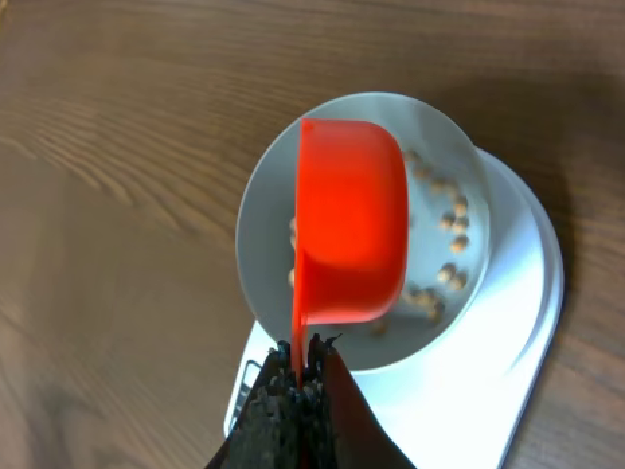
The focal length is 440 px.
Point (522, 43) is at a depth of 245 mm.
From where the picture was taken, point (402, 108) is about 185 mm away.
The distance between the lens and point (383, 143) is 114 mm.
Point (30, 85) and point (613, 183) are 672 mm apart.
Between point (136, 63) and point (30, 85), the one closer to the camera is point (136, 63).
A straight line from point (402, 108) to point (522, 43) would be 111 mm long.
